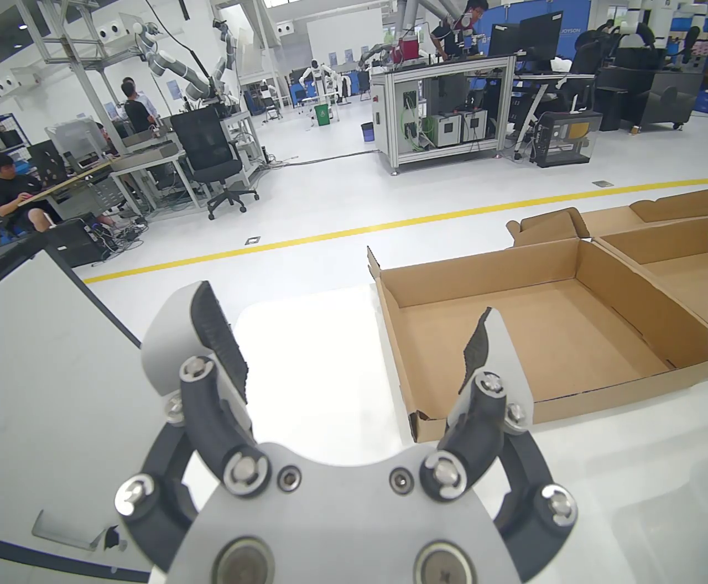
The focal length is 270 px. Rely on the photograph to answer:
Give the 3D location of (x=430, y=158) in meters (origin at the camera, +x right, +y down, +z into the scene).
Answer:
(0.962, -1.534, 2.922)

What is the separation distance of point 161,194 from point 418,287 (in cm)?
458.9

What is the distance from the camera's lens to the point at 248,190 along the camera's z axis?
3.093m

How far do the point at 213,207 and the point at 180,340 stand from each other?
11.297ft

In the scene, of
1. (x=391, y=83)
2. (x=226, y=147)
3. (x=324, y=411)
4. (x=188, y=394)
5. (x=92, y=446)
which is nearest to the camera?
(x=188, y=394)

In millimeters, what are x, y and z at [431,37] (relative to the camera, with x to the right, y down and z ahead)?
(962, -2878, 2764)

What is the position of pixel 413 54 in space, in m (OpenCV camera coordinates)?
(0.683, -2.399, 2.504)

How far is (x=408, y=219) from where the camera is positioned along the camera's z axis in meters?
2.163

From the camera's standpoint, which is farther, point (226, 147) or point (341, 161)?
point (341, 161)

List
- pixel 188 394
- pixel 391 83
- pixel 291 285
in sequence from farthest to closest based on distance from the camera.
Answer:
1. pixel 391 83
2. pixel 291 285
3. pixel 188 394

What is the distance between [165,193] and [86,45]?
2.204m

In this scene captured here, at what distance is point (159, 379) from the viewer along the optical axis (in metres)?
0.087

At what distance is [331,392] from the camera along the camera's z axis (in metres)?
0.343

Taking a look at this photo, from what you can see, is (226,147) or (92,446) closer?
(92,446)

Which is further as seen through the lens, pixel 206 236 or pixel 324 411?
pixel 206 236

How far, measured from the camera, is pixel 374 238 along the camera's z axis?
202.5 centimetres

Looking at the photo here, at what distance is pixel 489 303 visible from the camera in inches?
15.83

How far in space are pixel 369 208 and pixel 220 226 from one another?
1.567 meters

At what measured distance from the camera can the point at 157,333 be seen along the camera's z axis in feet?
0.288

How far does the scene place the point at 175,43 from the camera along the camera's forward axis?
337.8cm

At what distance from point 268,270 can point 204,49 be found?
4.069 metres

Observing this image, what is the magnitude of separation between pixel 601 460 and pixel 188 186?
3.846 m

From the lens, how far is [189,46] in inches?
138.57
